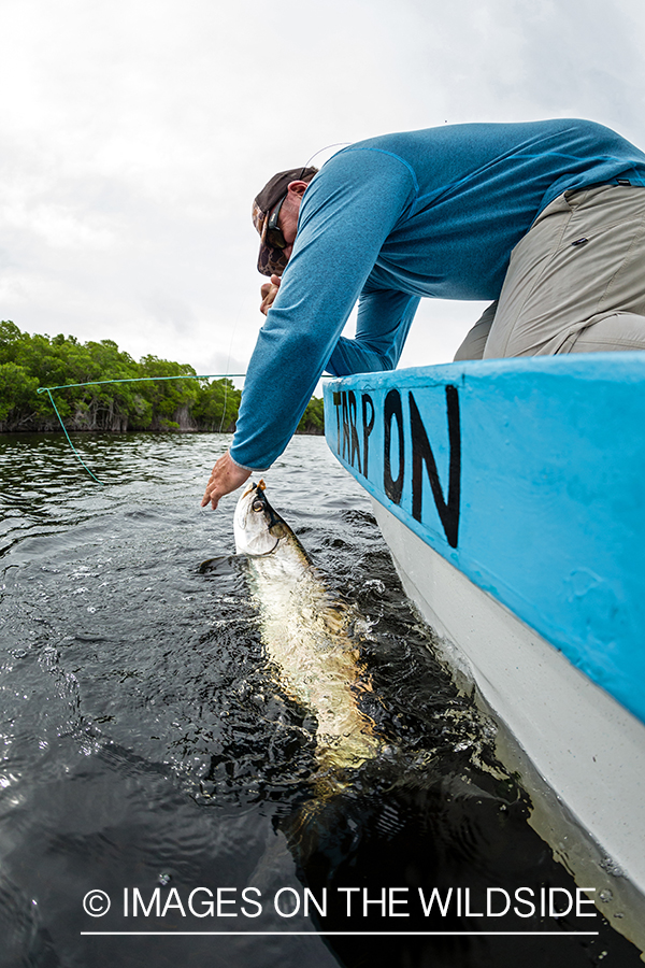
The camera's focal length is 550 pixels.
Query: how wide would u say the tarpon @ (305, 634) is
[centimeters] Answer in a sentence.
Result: The estimated width of the tarpon @ (305, 634) is 20.4 cm.
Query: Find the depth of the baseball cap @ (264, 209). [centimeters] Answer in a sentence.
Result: Seen from the camera, the baseball cap @ (264, 209) lies at a depth of 120.0 cm.
